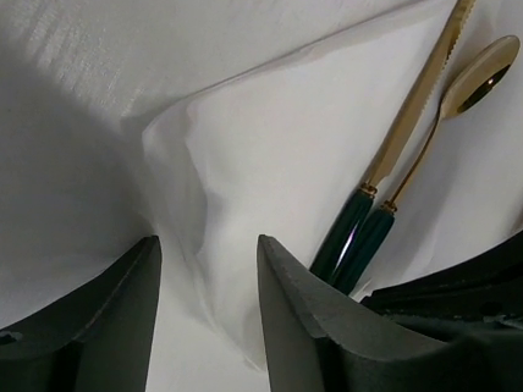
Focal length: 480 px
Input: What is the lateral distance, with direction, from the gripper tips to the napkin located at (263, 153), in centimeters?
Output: About 1.9 centimeters right, I think.
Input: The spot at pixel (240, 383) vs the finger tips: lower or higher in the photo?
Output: The spot at pixel (240, 383) is lower in the photo.
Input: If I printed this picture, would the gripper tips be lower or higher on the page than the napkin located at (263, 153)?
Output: The gripper tips are lower in the picture.
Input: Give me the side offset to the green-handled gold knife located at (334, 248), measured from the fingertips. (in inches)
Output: For the green-handled gold knife located at (334, 248): 2.3 inches right.
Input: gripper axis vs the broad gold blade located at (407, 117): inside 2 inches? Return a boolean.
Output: False
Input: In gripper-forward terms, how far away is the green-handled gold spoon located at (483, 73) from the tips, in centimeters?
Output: About 11.0 centimeters, forward only.
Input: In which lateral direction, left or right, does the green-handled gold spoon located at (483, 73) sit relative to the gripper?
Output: The answer is right.
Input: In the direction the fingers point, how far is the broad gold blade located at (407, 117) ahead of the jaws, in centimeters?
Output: 7.9 centimeters ahead.
